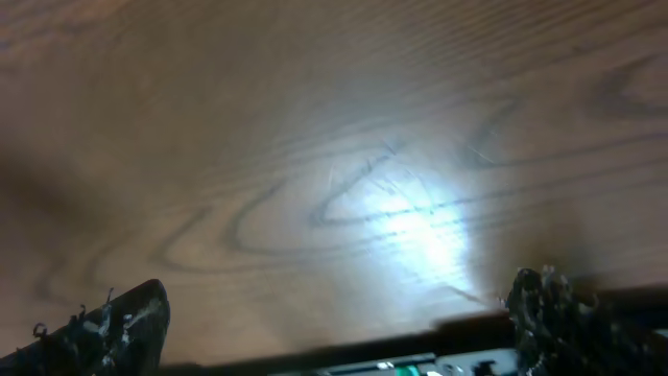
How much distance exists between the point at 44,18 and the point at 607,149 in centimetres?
45.8

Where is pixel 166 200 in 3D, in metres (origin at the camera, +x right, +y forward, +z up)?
(-0.163, 0.335, -0.013)

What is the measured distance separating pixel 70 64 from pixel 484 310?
0.438 meters

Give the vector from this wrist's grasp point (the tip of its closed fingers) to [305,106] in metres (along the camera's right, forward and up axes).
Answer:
(-0.020, 0.177, 0.099)

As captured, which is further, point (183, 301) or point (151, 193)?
point (183, 301)

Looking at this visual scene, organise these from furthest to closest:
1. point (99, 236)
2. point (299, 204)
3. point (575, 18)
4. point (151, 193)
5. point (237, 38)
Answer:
point (99, 236) > point (151, 193) > point (299, 204) > point (237, 38) > point (575, 18)

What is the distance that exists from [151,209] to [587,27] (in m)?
0.391

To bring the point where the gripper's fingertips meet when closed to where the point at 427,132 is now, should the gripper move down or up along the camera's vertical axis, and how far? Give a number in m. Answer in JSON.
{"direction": "up", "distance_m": 0.077}

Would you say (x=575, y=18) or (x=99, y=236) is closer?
(x=575, y=18)

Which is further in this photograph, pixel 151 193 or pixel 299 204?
pixel 151 193

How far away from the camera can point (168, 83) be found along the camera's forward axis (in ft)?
0.935

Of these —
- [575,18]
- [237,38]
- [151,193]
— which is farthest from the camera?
[151,193]

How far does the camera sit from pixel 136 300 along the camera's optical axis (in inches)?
3.20

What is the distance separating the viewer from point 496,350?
1.000 feet

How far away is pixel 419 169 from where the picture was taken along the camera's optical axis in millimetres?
275

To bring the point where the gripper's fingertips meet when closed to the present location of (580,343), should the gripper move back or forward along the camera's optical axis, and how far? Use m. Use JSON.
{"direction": "back", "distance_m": 0.026}

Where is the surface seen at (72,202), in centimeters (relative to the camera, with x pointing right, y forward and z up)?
(-27.7, 36.0, -1.7)

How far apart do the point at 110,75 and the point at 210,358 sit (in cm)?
34.3

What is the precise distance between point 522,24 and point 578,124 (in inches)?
3.26

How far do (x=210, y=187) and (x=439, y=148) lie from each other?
209 millimetres

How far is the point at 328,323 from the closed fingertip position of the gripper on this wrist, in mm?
290

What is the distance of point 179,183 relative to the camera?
1.064 feet

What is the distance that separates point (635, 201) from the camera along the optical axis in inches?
9.99

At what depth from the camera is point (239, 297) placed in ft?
1.215

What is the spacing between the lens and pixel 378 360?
0.346 metres

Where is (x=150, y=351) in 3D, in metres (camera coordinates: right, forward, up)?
(-0.046, 0.087, -0.043)

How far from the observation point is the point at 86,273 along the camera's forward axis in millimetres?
402
